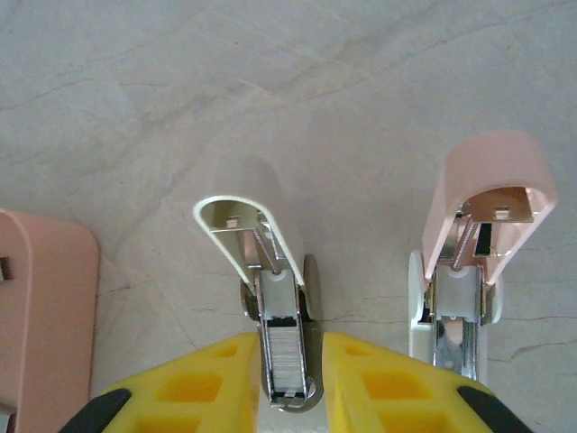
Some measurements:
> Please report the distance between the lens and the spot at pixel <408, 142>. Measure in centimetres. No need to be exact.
15 cm
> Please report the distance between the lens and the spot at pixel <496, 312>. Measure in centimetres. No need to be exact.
12 cm
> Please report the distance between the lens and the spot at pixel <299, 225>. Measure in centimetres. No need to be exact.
16 cm
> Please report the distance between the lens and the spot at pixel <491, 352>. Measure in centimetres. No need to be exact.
14 cm
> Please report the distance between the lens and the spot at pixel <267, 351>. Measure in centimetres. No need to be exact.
14 cm
